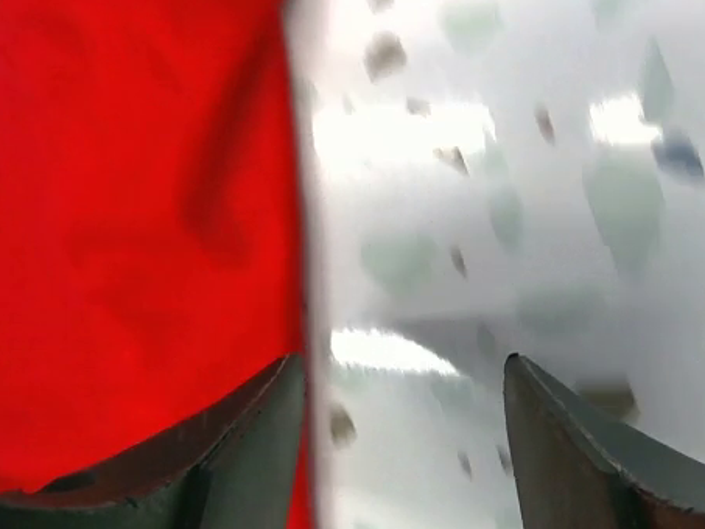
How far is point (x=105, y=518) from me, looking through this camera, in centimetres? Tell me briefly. The depth of point (x=105, y=518) is 5.3 centimetres.
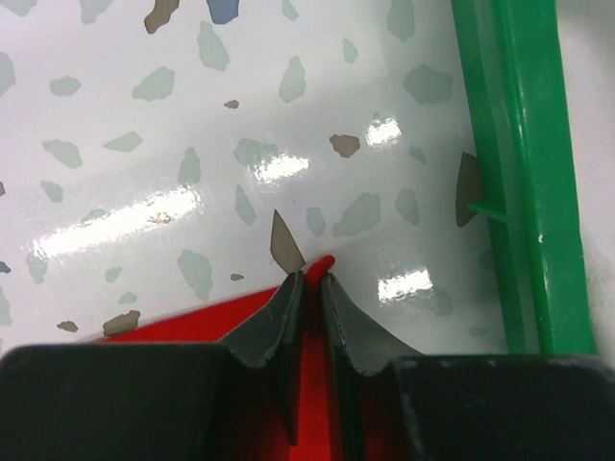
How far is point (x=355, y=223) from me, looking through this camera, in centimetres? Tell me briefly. The depth of point (x=355, y=223) is 14.8 centimetres.
